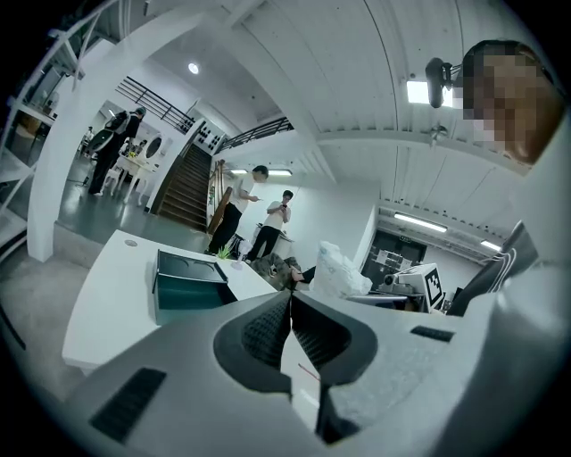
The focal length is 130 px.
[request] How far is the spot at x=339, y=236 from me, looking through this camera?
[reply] 2.52 metres.
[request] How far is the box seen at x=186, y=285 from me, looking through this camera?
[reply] 0.34 metres.
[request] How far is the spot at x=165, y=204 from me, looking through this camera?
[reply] 2.35 metres.
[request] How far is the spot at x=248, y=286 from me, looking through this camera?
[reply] 0.64 metres.
